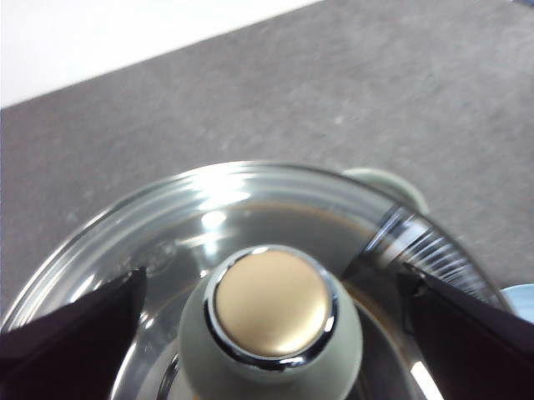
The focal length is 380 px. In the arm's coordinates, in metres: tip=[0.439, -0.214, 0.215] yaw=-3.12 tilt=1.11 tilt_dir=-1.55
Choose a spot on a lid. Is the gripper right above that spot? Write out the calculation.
Lid: pixel (177, 228)
Going straight down, the gripper lands at: (273, 285)
Gap right in the picture ≈ -0.058 m
Gap up in the picture ≈ 0.073 m
Picture right, in the arm's axes = (cos(yaw), sin(yaw)) = (cos(-3.12), sin(-3.12)) = (-1.000, -0.022)
Picture up, in the arm's axes = (-sin(yaw), cos(yaw)) = (0.022, -1.000)
Move = gap right · picture right + gap up · picture up = -0.058 · (-1.000, -0.022) + 0.073 · (0.022, -1.000) = (0.060, -0.072) m
New position = tip + move = (0.439, -0.214) + (0.060, -0.072) = (0.499, -0.286) m
Length of the move = √(0.060² + (-0.072)²) = 0.094 m
Lined up (within 0.02 m)? 0.094 ≥ 0.02, so no
